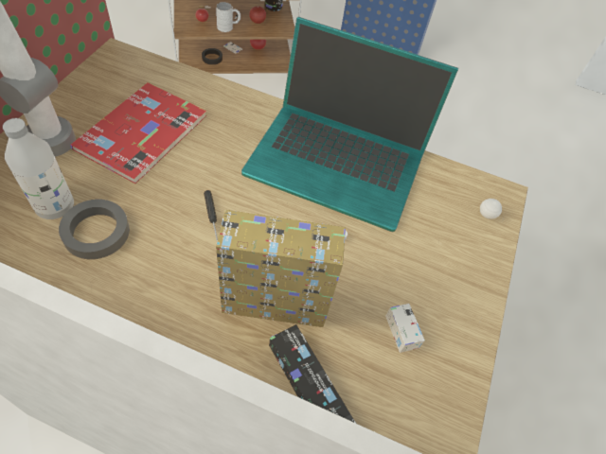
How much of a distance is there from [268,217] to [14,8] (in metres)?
0.648

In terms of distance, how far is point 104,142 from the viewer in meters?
0.975

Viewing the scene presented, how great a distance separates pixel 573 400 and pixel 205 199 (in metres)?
1.464

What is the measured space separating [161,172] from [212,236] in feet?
0.595

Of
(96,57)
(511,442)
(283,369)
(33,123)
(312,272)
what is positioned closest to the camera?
(312,272)

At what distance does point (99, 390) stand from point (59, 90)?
0.697m

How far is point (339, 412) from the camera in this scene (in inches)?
27.66

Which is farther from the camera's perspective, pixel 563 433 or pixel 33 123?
pixel 563 433

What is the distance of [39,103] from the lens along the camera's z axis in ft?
2.877

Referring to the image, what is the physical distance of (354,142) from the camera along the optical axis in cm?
104.4

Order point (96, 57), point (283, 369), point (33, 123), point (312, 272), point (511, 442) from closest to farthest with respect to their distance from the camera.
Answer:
point (312, 272) → point (283, 369) → point (33, 123) → point (96, 57) → point (511, 442)

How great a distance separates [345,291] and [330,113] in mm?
404

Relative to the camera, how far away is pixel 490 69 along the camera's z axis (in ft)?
8.826

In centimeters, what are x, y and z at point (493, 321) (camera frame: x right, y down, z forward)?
(32.3, 16.0, 84.8)

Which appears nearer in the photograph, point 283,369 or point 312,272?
point 312,272

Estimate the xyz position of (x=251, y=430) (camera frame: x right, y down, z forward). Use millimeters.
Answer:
(-51, 200, 491)

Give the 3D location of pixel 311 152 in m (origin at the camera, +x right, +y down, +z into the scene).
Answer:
(0.018, -0.151, 1.014)

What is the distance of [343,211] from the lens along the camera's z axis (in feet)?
3.084

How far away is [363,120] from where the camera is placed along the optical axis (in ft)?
3.409

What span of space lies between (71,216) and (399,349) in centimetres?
59.5

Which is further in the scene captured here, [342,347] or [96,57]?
[96,57]

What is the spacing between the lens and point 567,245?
2052 millimetres

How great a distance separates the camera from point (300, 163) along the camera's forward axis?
0.996 m
